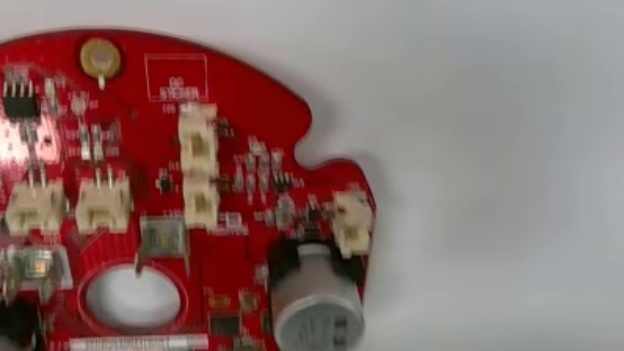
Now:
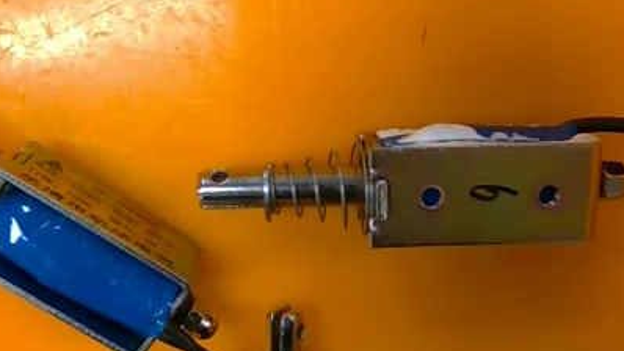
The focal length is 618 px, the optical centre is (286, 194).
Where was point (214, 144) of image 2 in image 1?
out of view
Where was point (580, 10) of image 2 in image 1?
out of view
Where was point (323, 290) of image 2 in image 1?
out of view
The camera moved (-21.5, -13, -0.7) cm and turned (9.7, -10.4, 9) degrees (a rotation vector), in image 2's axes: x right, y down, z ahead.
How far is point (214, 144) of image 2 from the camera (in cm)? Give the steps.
Match in image 1: out of view, so can't triangulate
Estimated depth ≈ 9.5 cm
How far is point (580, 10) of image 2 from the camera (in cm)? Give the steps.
Match in image 1: out of view, so can't triangulate
Estimated depth ≈ 9.0 cm
